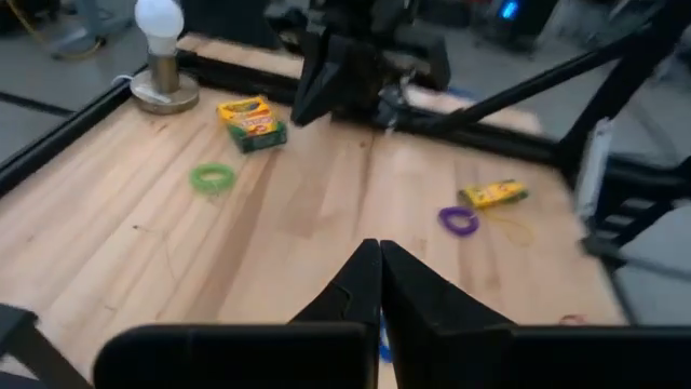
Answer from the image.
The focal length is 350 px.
**Question:** Taking the point at (401, 279) as the closer one, how much farther is the point at (458, 228)?
**Answer:** 38.2 centimetres.

**Question:** What's the camera-distance offset of the point at (655, 219) beyond the point at (202, 239)?
**Answer:** 24.3 centimetres.

**Question:** Report the depth value at the point at (319, 144).
**Answer:** 54.4 centimetres.

**Question:** Please tell me the depth of the point at (335, 215) as seen from the camera.
**Answer:** 44.5 centimetres.

**Question:** How far from the point at (335, 215) is the point at (458, 228)?
**Answer:** 16.3 centimetres.

**Question:** What's the distance to the point at (431, 19) from the camera position?
**Answer:** 354.7 centimetres.

